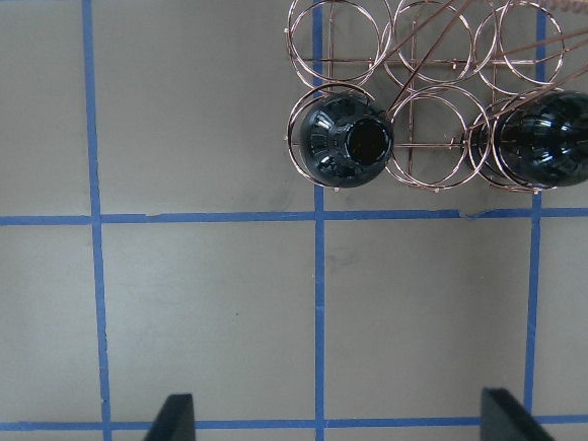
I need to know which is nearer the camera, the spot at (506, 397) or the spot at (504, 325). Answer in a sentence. Out of the spot at (506, 397) and the spot at (504, 325), closest to the camera is the spot at (506, 397).
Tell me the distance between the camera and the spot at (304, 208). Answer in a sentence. The spot at (304, 208) sits 50.7 centimetres from the camera.
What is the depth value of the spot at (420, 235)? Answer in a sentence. In camera coordinates, the spot at (420, 235) has a depth of 50.7 centimetres.
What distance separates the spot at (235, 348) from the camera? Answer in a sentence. Seen from the camera, the spot at (235, 348) lies at a depth of 52.3 centimetres.
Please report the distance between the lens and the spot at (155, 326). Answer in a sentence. The camera sees the spot at (155, 326) at a depth of 52.3 centimetres.
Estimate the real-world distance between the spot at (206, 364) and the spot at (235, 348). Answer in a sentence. A straight line from the spot at (206, 364) to the spot at (235, 348) would be 3.8 centimetres long.
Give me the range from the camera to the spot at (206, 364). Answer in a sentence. The camera is separated from the spot at (206, 364) by 52.5 centimetres.
